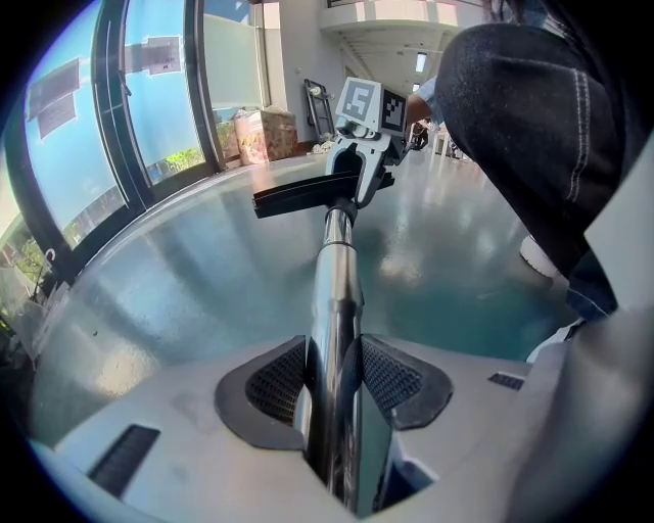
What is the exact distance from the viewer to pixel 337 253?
0.12m

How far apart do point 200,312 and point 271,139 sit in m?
1.70

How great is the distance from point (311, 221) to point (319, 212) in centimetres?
4.3

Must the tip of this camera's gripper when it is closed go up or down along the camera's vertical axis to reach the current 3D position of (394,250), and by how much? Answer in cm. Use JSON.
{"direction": "up", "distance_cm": 6.8}

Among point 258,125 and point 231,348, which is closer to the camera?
point 231,348

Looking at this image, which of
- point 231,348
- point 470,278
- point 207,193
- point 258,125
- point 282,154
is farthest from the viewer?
point 282,154

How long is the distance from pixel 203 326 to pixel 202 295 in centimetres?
5.8

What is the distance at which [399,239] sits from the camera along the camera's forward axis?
274 mm

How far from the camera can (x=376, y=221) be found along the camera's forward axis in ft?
1.07

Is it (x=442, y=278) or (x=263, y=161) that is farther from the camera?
(x=263, y=161)

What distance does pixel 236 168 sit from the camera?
1308mm

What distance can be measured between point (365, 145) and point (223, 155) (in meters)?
1.76

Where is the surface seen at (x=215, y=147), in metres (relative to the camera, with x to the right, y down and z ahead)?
(-1.125, -1.094, 1.095)

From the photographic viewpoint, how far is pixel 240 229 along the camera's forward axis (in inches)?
13.29

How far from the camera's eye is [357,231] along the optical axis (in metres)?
0.30

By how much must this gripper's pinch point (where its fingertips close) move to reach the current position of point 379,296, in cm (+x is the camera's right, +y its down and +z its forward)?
(5.4, -0.6, 7.6)

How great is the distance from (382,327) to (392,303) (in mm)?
35

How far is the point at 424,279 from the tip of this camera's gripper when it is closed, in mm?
158

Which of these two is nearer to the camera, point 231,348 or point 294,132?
point 231,348

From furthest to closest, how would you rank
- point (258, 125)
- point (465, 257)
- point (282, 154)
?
1. point (282, 154)
2. point (258, 125)
3. point (465, 257)

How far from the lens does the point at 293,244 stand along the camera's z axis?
27.8 cm

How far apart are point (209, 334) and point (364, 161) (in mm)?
330

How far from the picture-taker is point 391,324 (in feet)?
0.52

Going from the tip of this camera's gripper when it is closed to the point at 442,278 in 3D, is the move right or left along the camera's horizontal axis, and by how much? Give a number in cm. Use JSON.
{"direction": "right", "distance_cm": 15.8}

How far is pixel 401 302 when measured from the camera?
0.18 metres

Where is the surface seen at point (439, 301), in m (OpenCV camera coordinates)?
(0.141, 0.055, 0.172)

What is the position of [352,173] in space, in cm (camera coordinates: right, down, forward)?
(3.8, -15.3, 25.0)
